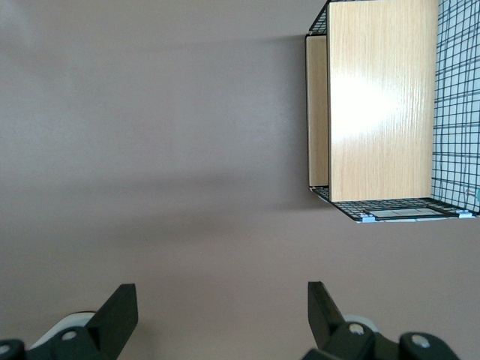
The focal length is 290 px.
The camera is 60 cm above the floor.
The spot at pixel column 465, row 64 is 19 cm above the floor.
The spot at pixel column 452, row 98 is 17 cm above the floor.
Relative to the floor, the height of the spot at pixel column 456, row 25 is 17 cm.
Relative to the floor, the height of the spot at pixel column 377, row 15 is 15 cm.
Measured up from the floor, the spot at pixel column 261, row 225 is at 0 cm.
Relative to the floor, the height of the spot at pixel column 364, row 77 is 15 cm.
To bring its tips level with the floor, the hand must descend 45 cm.
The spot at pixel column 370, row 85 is 15 cm above the floor.
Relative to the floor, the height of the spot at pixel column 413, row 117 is 15 cm.
